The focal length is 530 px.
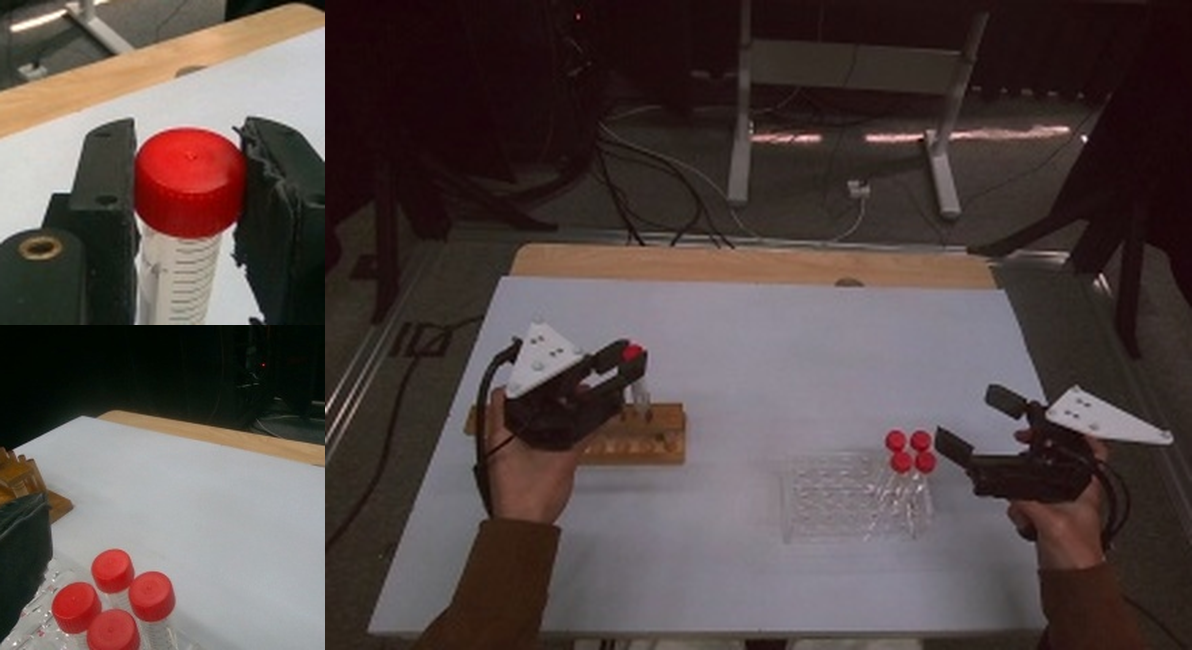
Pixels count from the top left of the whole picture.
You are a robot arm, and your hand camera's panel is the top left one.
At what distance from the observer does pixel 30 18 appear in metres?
1.959

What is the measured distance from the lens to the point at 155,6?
2.100 m

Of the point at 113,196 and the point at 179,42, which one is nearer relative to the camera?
the point at 113,196

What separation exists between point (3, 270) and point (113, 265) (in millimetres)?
17

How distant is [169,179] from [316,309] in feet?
0.097

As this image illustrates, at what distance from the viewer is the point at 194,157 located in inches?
3.57

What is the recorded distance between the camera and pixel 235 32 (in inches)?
25.45

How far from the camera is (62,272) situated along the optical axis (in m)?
0.064

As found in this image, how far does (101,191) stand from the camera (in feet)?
0.252

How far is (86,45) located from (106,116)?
1.421 m

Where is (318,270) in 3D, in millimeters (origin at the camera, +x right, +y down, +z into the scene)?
(22, 15, 76)

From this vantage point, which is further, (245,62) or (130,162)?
(245,62)

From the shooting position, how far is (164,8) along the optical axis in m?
2.078

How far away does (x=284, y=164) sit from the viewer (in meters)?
0.081

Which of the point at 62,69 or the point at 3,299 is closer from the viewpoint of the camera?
the point at 3,299

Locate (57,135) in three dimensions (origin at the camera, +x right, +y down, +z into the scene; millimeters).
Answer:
(-89, -23, 444)
